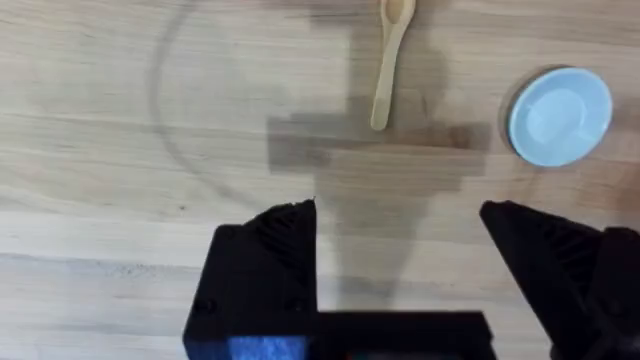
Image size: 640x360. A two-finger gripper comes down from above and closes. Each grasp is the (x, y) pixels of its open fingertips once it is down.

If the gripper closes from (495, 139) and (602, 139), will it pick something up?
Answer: Yes

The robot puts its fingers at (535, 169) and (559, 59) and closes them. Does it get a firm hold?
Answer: Yes

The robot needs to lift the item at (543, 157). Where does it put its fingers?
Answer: [[527, 166], [581, 61]]

